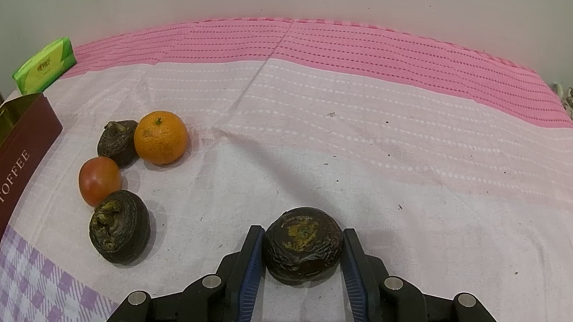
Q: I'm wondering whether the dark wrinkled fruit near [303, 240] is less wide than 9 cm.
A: yes
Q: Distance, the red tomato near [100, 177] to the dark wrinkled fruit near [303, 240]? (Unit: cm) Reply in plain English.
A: Measured in 3D, the distance from the red tomato near [100, 177] to the dark wrinkled fruit near [303, 240] is 12.6 cm.
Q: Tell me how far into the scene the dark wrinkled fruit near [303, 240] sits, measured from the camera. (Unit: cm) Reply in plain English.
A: In this image, the depth of the dark wrinkled fruit near [303, 240] is roughly 10.3 cm.
